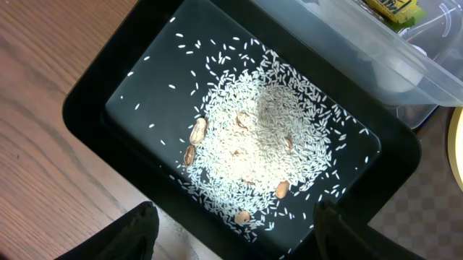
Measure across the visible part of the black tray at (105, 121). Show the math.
Real span ≈ 24.2 cm
Opposite edges: (116, 32), (318, 195)
Span in pixels = sqrt((318 - 116)^2 + (195 - 32)^2) = 260 px
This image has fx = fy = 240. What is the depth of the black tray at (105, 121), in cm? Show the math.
Depth = focal length * real span / span in pixels = 240 * 24.2 / 260 = 22.3 cm
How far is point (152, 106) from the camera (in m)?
0.240
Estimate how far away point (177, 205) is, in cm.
22.2
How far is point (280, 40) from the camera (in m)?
0.215
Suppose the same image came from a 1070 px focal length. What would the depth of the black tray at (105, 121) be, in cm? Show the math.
Depth = focal length * real span / span in pixels = 1070 * 24.2 / 260 = 99.6 cm
